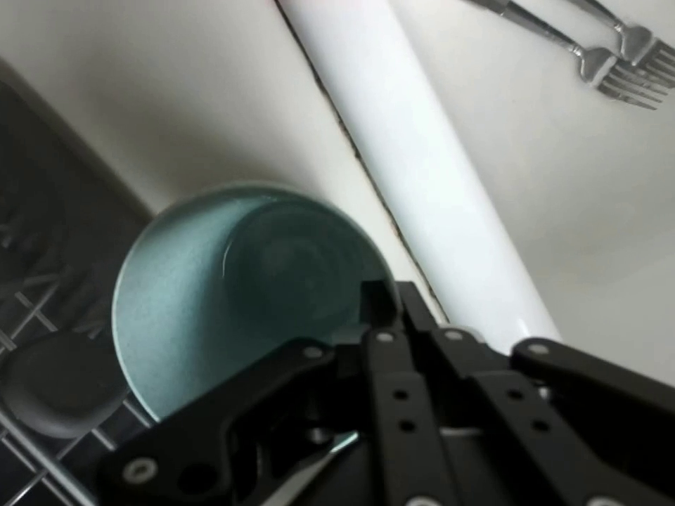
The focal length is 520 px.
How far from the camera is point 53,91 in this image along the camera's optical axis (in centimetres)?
27.5

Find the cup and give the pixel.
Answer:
(238, 295)

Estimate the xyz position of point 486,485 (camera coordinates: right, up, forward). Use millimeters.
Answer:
(24, -38, 85)

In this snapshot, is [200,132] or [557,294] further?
[557,294]

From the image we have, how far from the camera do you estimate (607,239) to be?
43.6cm

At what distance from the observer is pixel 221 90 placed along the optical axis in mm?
266

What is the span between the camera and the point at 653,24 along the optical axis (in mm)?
413

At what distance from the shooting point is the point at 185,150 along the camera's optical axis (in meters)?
0.274

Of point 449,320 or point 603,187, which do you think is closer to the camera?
point 449,320

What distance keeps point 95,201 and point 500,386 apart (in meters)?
0.241

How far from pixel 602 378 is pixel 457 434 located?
0.038 m

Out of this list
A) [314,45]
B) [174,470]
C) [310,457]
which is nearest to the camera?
[174,470]

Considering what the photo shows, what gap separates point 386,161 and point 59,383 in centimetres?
17.1

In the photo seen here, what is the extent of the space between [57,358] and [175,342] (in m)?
0.041

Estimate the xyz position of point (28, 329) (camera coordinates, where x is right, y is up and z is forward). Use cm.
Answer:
(-15.9, -4.0, 25.4)

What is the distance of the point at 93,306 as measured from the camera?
0.895 ft

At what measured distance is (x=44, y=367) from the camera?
0.559ft

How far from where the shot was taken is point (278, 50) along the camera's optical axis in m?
0.259
